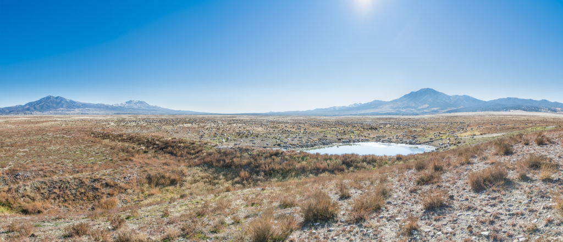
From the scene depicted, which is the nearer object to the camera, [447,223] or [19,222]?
[447,223]

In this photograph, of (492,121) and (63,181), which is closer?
(63,181)

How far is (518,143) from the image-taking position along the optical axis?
14.6 meters

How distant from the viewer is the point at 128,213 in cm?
1084

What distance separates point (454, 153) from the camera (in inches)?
645

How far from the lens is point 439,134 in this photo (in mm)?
43031

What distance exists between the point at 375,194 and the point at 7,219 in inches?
656

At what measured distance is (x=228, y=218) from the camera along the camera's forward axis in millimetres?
9211

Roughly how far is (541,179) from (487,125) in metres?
64.6

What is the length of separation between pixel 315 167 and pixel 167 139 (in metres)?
23.2

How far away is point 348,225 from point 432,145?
33251 mm

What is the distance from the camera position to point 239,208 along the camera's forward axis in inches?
412

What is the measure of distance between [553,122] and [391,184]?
74376mm

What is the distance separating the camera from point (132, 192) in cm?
1570

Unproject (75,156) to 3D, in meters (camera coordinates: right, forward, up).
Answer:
(-21.10, 21.88, -3.65)

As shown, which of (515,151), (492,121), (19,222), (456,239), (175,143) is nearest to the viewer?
(456,239)

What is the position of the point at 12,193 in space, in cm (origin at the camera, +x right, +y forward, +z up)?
(-1659, 1320, -451)

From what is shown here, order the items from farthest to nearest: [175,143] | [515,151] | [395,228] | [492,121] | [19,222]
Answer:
[492,121], [175,143], [515,151], [19,222], [395,228]

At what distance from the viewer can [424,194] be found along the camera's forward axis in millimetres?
9188

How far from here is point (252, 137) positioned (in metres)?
41.3

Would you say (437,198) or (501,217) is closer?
(501,217)

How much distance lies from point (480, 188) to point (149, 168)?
2348 centimetres

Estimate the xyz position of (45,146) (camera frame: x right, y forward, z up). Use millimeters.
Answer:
(-28114, 25484, -3011)
